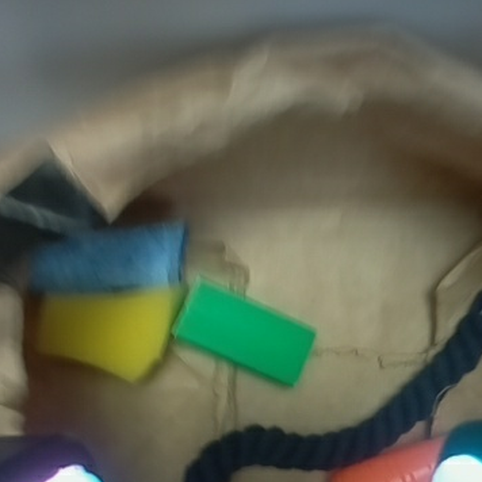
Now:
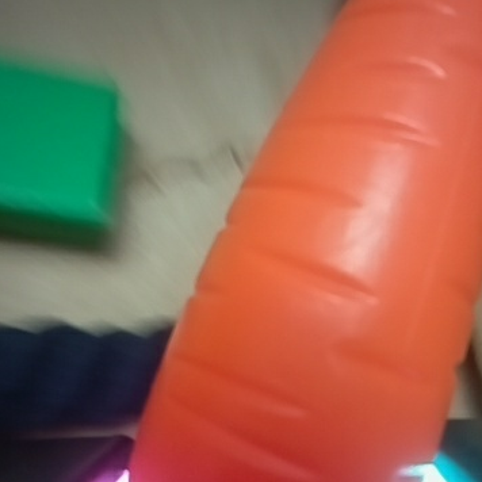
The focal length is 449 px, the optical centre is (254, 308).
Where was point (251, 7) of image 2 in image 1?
[381, 238]
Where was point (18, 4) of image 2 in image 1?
[256, 209]
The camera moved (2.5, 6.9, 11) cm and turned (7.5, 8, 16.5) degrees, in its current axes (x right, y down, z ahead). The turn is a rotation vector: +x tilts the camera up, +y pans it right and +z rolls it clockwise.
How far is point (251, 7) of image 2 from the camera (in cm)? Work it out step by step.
In image 1: (381, 238)
Lens distortion: too large to triangulate
Estimated depth ≈ 12.5 cm
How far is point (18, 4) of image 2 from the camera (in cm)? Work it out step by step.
In image 1: (256, 209)
Lens distortion: too large to triangulate
Estimated depth ≈ 11.4 cm
